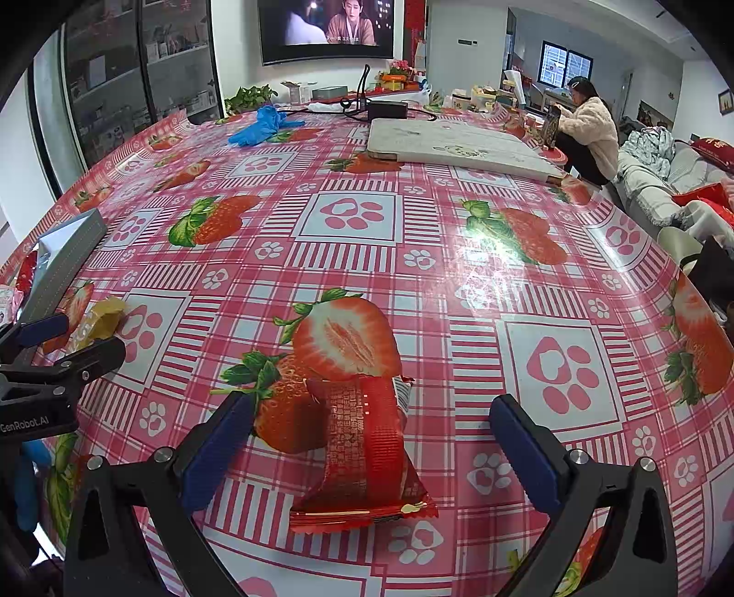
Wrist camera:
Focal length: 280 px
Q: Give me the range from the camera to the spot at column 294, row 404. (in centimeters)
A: 11.4
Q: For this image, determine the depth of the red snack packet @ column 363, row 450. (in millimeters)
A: 78
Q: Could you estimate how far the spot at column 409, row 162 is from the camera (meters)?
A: 0.276
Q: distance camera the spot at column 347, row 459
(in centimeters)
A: 7.6
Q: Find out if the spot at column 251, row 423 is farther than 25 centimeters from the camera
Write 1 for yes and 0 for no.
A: 0
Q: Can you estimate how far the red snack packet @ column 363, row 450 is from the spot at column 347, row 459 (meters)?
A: 0.005
